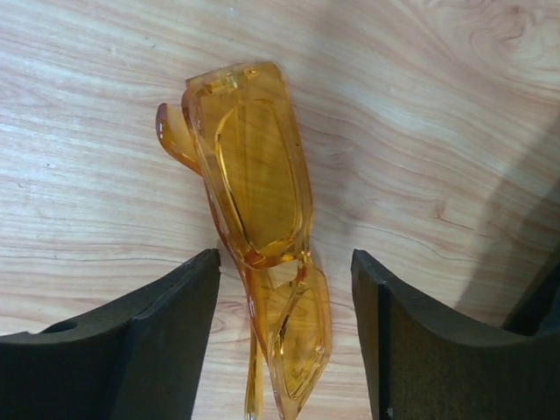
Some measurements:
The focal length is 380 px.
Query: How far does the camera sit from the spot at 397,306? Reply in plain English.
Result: The distance between the lens and the spot at 397,306 is 3.4 inches.
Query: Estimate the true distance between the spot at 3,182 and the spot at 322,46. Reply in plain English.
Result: Between the spot at 3,182 and the spot at 322,46, the distance is 4.6 inches.
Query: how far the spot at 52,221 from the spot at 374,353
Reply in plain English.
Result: Taking depth into account, the spot at 52,221 and the spot at 374,353 are 4.7 inches apart.
